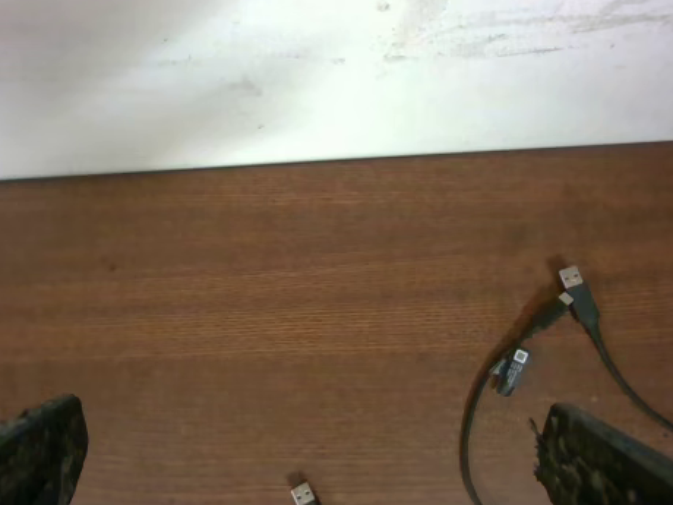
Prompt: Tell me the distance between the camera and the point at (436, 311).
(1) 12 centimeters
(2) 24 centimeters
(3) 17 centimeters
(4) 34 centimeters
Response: (4) 34 centimeters

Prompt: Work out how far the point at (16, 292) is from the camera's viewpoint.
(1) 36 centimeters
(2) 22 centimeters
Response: (1) 36 centimeters

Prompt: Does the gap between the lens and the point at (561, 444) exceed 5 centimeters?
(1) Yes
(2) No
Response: (1) Yes

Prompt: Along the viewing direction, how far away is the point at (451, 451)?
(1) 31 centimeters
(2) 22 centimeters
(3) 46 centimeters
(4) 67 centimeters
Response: (1) 31 centimeters

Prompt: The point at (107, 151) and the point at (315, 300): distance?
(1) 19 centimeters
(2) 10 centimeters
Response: (1) 19 centimeters

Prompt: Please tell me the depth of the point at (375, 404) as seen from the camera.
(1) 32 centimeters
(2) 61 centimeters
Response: (1) 32 centimeters

